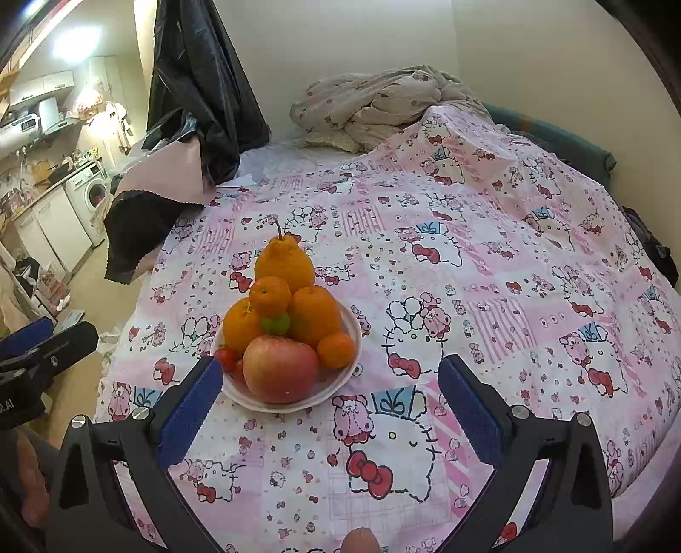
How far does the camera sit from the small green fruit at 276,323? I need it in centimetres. about 28.5 centimetres
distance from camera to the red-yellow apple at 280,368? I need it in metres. about 0.240 metres
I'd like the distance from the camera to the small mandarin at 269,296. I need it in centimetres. about 26.6 centimetres
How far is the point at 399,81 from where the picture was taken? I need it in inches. about 28.1 inches
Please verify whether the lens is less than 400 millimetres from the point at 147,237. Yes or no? no
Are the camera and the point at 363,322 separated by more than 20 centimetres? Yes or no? yes
